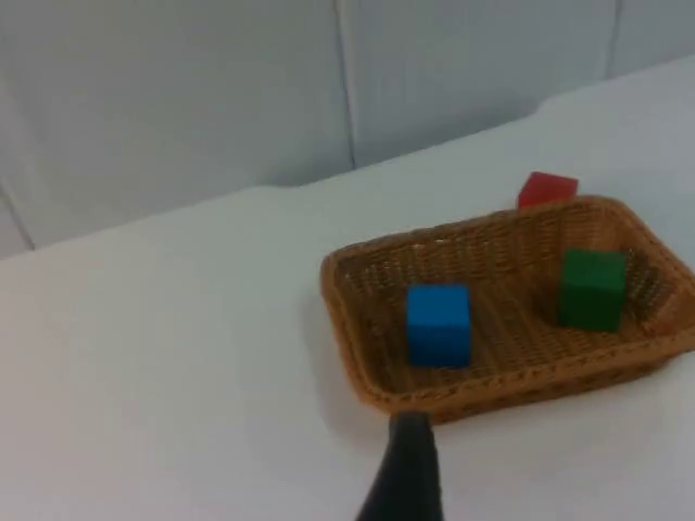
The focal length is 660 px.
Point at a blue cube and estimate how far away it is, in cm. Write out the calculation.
Pixel: (438, 308)
Opposite edges: (438, 286), (438, 365)
Apparent size = 365 - 286 = 79 px
Physical size: about 6.6 cm
Distance from the camera = focal length * physical size / apparent size = 660 * 6.6 / 79 = 55.1 cm
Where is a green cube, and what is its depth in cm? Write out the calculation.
Pixel: (592, 287)
Opposite edges: (589, 330), (595, 252)
Apparent size = sqrt((595 - 589)^2 + (330 - 252)^2) = 78 px
Physical size: about 6.7 cm
Distance from the camera = focal length * physical size / apparent size = 660 * 6.7 / 78 = 56.7 cm
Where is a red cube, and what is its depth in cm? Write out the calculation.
Pixel: (541, 189)
Opposite edges: (520, 191), (577, 179)
Apparent size = sqrt((577 - 520)^2 + (191 - 179)^2) = 58 px
Physical size: about 6.1 cm
Distance from the camera = focal length * physical size / apparent size = 660 * 6.1 / 58 = 69.4 cm
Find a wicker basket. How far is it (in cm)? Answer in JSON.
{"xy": [505, 254], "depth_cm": 63.5}
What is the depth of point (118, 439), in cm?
54.5
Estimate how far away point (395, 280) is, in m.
0.627
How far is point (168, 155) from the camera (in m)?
0.754
